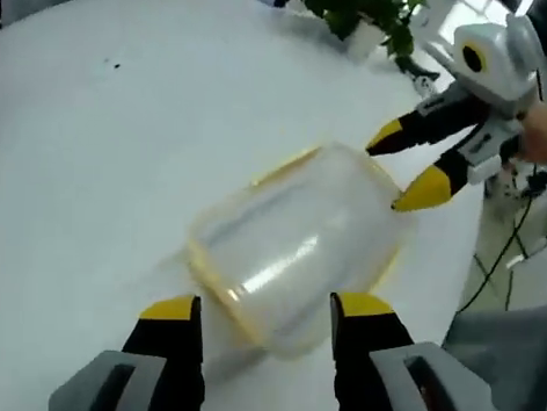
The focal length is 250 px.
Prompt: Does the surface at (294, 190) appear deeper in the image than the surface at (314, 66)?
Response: No.

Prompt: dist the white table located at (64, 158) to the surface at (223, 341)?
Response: Around 0.242 m.

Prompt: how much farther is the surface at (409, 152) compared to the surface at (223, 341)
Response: Around 0.221 m.

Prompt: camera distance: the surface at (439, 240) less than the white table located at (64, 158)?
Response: No.

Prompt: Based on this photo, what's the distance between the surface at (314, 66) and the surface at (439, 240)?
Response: Around 0.399 m.

